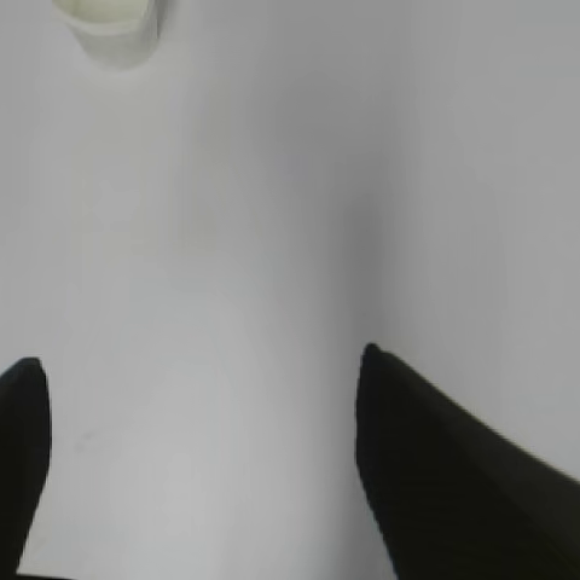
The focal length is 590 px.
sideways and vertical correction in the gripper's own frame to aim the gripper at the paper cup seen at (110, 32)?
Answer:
Left by 5.1 cm, then up by 5.4 cm.
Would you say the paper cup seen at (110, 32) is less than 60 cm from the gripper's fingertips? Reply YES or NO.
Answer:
YES.
